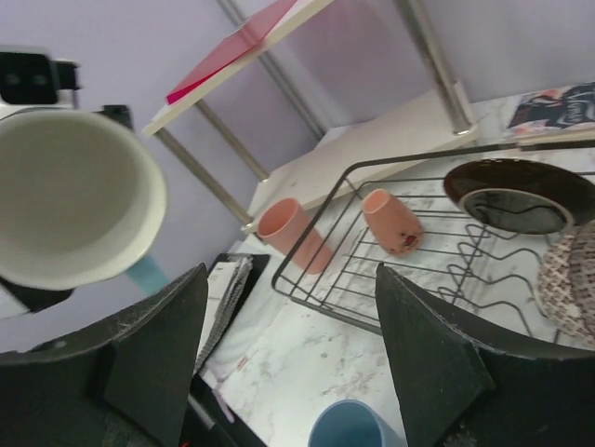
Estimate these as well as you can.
Cropping in from just one edge, from which edge, top or bottom, would the pink mug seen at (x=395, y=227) survive longer than the blue cup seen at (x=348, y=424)? Answer: bottom
If this photo were mirrored left to right, would the pink mug end up on the left half? Answer: yes
